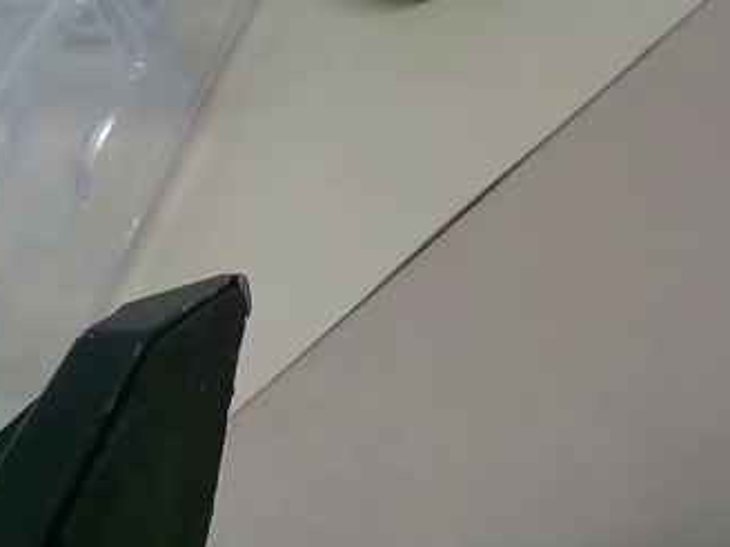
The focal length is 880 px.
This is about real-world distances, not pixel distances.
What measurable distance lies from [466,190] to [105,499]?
0.230 m

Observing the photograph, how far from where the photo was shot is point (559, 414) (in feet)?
0.784

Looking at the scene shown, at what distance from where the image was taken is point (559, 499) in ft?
0.732

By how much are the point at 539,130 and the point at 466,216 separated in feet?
0.128

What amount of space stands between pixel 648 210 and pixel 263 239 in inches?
5.07

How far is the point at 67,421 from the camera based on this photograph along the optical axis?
69mm

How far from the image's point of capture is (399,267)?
28.5 cm

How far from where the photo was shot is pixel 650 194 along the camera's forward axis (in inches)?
10.73

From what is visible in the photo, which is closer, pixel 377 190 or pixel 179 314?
pixel 179 314

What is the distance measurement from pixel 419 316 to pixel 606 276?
0.059 meters

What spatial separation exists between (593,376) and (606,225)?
0.055 meters

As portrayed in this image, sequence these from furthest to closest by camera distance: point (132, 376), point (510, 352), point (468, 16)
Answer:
point (468, 16) > point (510, 352) > point (132, 376)

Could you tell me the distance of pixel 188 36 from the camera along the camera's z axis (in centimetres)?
33.9

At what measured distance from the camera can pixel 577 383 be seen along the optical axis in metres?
0.243

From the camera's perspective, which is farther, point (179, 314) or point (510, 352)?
point (510, 352)

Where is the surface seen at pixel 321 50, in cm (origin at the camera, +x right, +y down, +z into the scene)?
(-1.7, -9.1, 35.6)

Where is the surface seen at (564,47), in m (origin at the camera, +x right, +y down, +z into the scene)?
(0.073, -0.083, 0.314)

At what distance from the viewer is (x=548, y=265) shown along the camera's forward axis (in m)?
0.271

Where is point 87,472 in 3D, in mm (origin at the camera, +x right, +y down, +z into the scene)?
(-19, 14, 65)

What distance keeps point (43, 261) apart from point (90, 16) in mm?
84

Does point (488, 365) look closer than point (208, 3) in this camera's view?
Yes

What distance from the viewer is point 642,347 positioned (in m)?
0.242

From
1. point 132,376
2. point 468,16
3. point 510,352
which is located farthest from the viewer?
point 468,16
